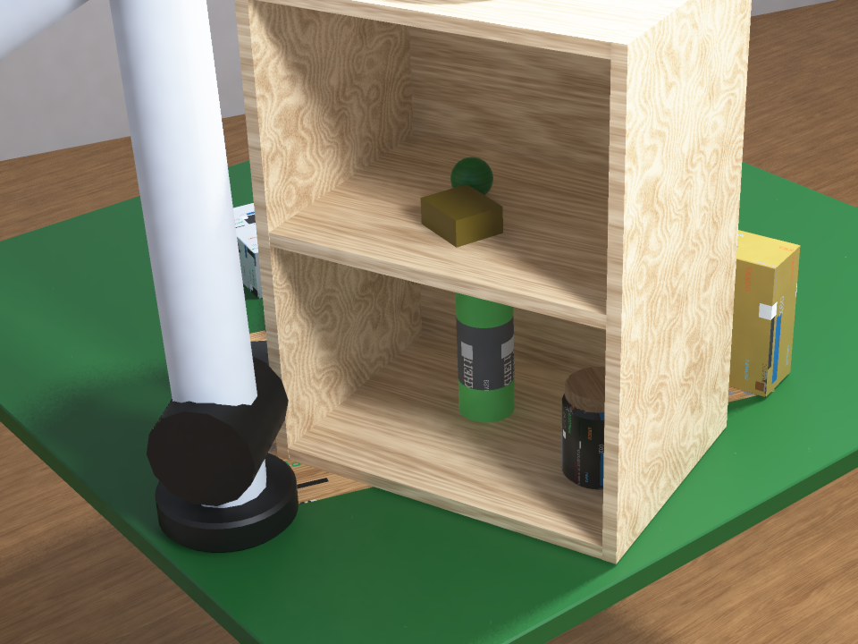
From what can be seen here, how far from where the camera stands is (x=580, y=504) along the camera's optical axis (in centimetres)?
167.1

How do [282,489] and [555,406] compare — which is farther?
[555,406]

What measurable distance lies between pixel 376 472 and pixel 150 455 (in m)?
0.24

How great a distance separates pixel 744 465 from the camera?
175.1 cm

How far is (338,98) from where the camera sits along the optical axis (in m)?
1.71

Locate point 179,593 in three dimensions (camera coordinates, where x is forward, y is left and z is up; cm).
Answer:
(303.5, 44.6, -48.4)

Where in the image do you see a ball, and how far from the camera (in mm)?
(473, 174), 1677 mm

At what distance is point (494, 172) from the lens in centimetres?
176.2

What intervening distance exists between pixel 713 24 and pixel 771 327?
1.389 feet

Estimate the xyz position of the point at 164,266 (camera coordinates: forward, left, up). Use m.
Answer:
(1.534, 0.239, 0.050)

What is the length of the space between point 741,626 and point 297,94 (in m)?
1.60

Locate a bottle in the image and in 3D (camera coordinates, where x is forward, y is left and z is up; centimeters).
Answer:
(484, 359), at (177.0, -5.8, -3.9)

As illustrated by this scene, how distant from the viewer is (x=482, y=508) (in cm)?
167.1

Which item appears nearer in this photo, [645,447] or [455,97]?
[645,447]

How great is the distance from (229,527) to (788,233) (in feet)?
3.06

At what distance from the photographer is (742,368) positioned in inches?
73.22

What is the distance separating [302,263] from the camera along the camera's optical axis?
5.648 feet

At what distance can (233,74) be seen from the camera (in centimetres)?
493.9
